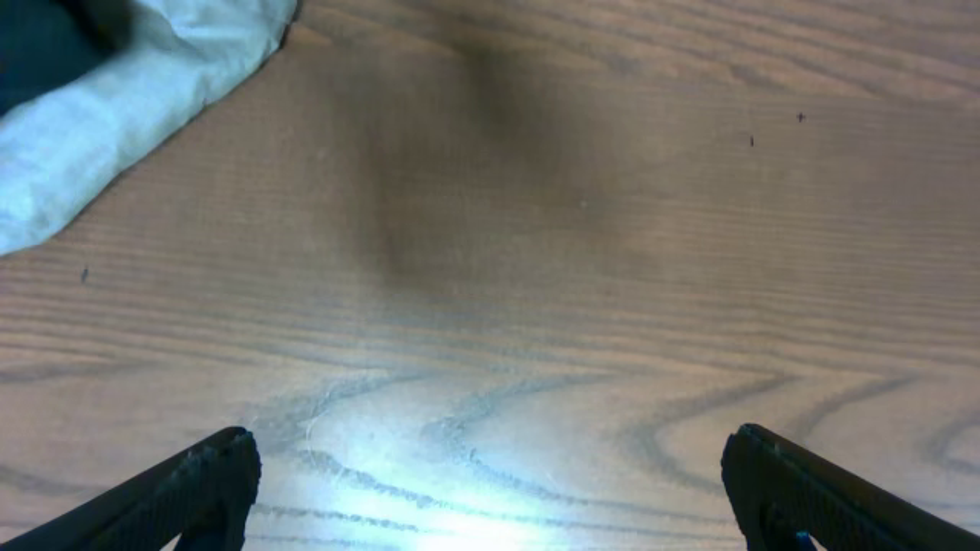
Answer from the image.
I need the approach-axis distance from the fingertips to the white cloth at (80, 132). In centimetres, please.
=> 16.1
How far must the end effector travel sideways and vertically to aim directly at the white cloth at (80, 132)? In centimetres, please. Positive means right and down.
=> [-19.0, -3.2]
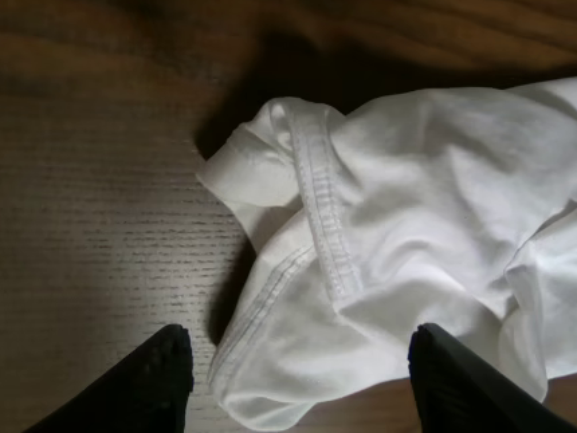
I need the approach-axis distance from the fingertips to the white cloth at (497, 213). In centimetres, please.
=> 8.8
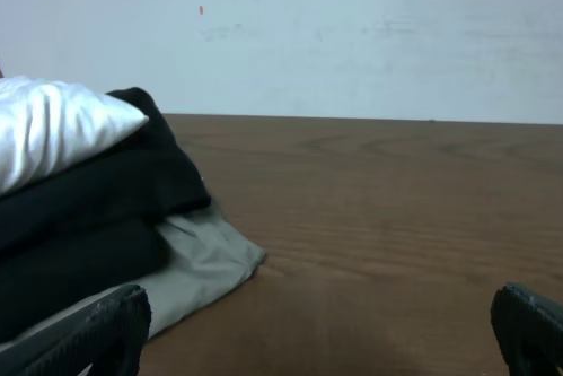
I need the approach-axis distance from the fingertips to the fabric at (38, 123). In centimetres, please.
=> 15.0
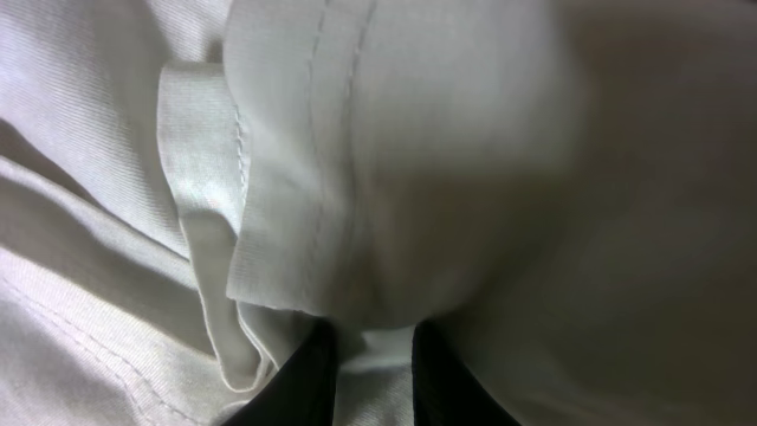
I need the approach-axis distance from the fingertips to the white cloth at (474, 159). In centimetres, please.
=> 0.8
